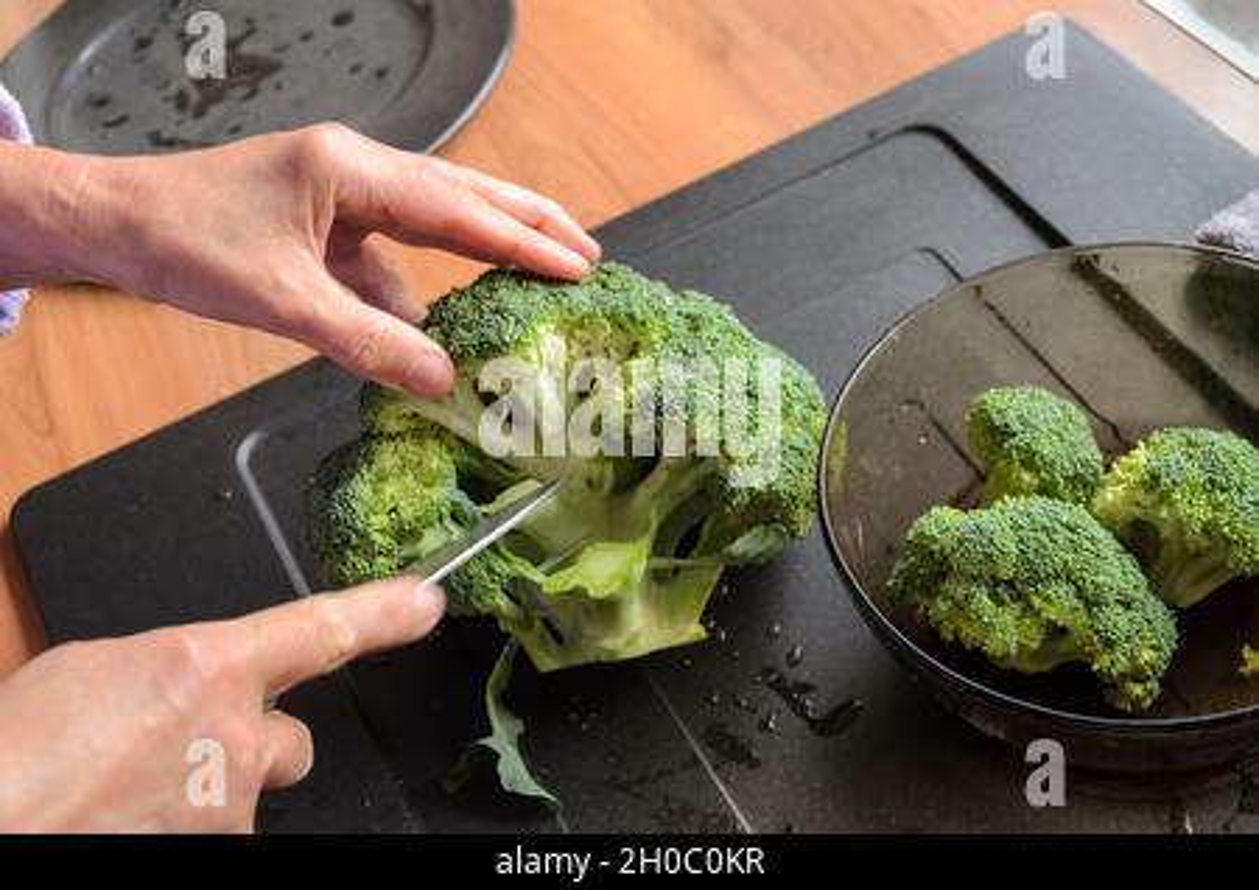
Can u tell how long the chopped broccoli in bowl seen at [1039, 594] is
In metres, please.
Probably 0.084m.

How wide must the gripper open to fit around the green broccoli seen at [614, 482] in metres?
The green broccoli seen at [614, 482]: about 0.160m.

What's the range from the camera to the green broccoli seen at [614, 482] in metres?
About 0.770m.

